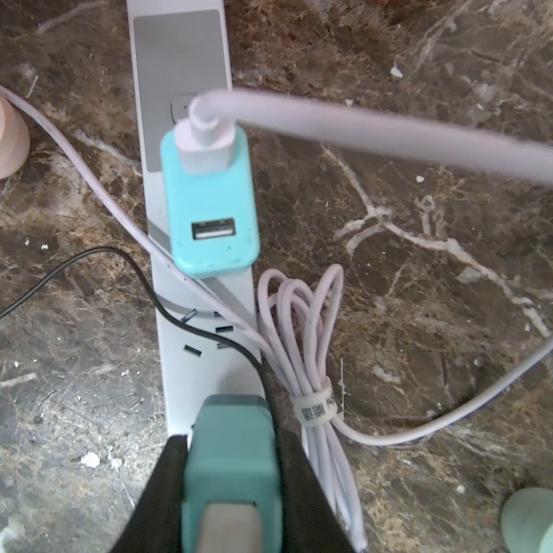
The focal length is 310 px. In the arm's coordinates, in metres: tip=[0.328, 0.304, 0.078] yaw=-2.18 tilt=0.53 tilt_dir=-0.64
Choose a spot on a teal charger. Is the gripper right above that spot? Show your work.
Teal charger: at (231, 478)
Going straight down, the gripper lands at: (234, 451)
Offset right in the picture ≈ -0.001 m
Offset up in the picture ≈ 0.002 m
Picture right, in the arm's axes = (cos(yaw), sin(yaw)) = (cos(-2.18), sin(-2.18)) = (-0.572, -0.820)
Picture up, in the arm's axes = (-sin(yaw), cos(yaw)) = (0.820, -0.572)
Move = offset right × picture right + offset up × picture up = -0.001 × (-0.572, -0.820) + 0.002 × (0.820, -0.572) = (0.002, 0.000) m
Goal = tip + move = (0.328, 0.304) + (0.002, 0.000) = (0.330, 0.304) m
Length of the move = √(0.002² + 0.000²) = 0.002 m
Lined up (within 0.02 m)? 0.002 < 0.02, so yes
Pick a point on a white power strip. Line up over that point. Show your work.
White power strip: at (178, 49)
Going straight down, the gripper lands at: (234, 451)
Offset right in the picture ≈ -0.026 m
Offset up in the picture ≈ 0.147 m
Picture right, in the arm's axes = (cos(yaw), sin(yaw)) = (cos(-2.18), sin(-2.18)) = (-0.572, -0.820)
Picture up, in the arm's axes = (-sin(yaw), cos(yaw)) = (0.820, -0.572)
Move = offset right × picture right + offset up × picture up = -0.026 × (-0.572, -0.820) + 0.147 × (0.820, -0.572) = (0.135, -0.063) m
Goal = tip + move = (0.328, 0.304) + (0.135, -0.063) = (0.463, 0.241) m
Length of the move = √(0.135² + (-0.063)²) = 0.149 m
Lined up before the move (within 0.02 m)? 0.149 ≥ 0.02, so no
